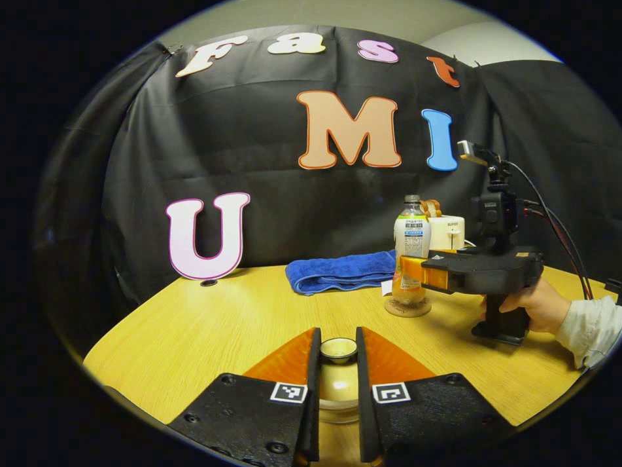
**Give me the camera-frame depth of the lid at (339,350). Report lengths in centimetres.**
About 12.2 cm.

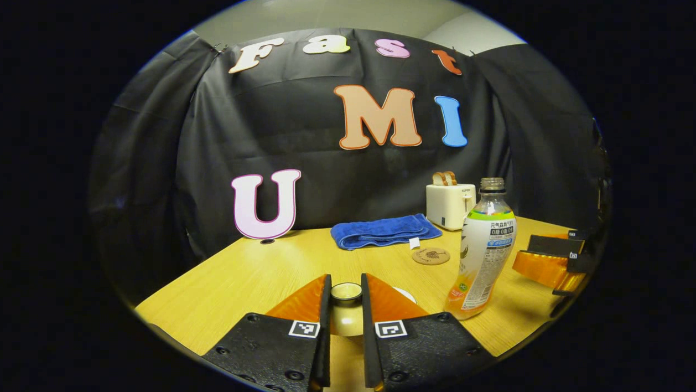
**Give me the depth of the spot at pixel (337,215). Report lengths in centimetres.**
About 70.3 cm.

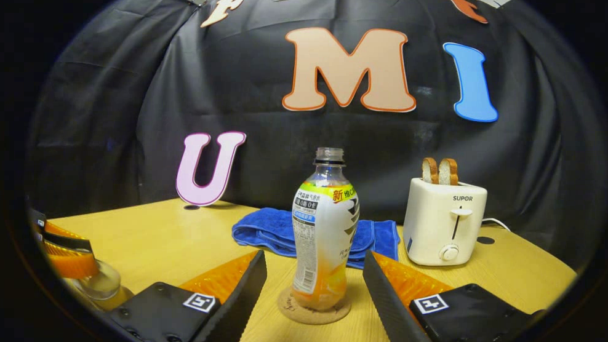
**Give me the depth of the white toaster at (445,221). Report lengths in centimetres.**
About 23.8 cm.

